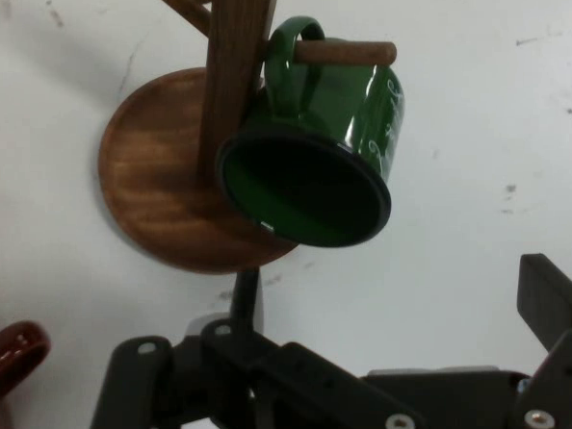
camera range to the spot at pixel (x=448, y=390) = 10.9 cm.
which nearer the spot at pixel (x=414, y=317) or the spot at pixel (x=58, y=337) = The spot at pixel (x=58, y=337).
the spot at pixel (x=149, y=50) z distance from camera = 40.0 cm.
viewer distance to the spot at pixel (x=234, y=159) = 27.9 cm.
